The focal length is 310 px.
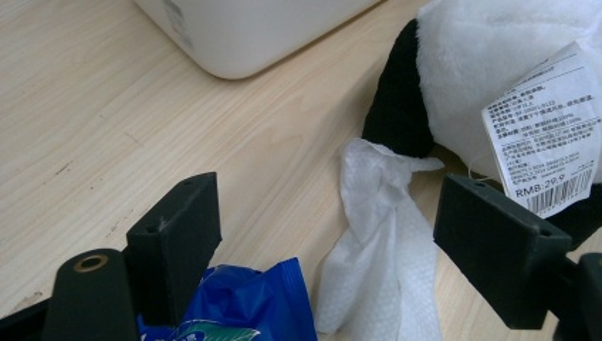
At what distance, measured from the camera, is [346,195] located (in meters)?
0.206

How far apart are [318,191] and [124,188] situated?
129 mm

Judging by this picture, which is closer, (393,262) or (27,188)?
(393,262)

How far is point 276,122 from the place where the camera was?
0.234 meters

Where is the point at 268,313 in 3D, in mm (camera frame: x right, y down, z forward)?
(-14, 58, 125)

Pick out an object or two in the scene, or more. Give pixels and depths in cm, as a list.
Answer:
- white wipe (376, 249): 17.4 cm
- blue packet (242, 304): 12.5 cm

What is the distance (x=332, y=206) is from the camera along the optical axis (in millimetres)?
207

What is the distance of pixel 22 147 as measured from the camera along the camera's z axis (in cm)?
21.0

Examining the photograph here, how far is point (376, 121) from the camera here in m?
0.195

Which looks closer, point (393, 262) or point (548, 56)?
point (548, 56)

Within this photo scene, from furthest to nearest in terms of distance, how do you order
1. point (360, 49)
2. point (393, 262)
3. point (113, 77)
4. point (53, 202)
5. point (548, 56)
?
point (360, 49) → point (113, 77) → point (53, 202) → point (393, 262) → point (548, 56)

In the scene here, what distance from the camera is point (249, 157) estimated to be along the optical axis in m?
0.219

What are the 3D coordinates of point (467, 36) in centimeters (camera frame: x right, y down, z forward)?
(7.4, -6.0, 13.6)

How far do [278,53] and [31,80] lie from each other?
0.625ft

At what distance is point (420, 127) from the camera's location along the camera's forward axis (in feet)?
0.587

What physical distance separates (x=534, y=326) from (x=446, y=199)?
0.037 metres

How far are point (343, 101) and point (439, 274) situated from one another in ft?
0.469

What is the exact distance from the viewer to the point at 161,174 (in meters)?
0.208
